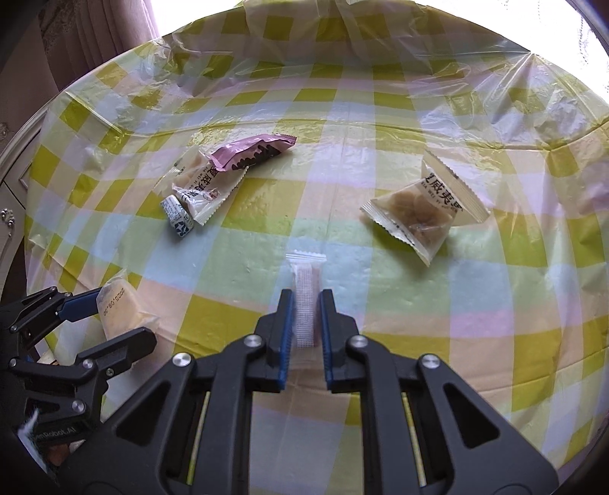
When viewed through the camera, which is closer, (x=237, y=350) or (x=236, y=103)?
(x=237, y=350)

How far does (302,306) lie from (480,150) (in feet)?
0.84

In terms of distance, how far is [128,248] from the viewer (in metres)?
0.17

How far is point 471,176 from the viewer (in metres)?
0.18

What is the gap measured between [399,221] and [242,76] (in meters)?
0.41

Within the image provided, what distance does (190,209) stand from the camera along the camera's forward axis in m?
0.17

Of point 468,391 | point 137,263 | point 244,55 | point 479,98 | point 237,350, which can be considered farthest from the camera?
point 244,55

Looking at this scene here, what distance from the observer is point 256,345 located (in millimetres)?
76

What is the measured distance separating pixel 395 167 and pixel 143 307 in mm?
221

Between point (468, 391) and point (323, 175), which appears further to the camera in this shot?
point (323, 175)

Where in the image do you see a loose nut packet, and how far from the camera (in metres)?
(423,213), 0.138 metres

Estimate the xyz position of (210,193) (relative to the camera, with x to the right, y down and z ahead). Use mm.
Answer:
(-82, -37, 183)

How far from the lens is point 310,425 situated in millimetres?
95

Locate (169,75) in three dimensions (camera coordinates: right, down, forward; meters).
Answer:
(-0.288, -0.339, 0.336)

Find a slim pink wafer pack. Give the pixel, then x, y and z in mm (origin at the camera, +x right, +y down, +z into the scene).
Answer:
(304,304), at (-2, 35, 118)

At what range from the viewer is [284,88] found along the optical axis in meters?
0.32

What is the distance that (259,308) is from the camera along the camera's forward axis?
0.13 meters

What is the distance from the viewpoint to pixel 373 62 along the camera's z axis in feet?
1.09

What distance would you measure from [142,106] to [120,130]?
64 millimetres
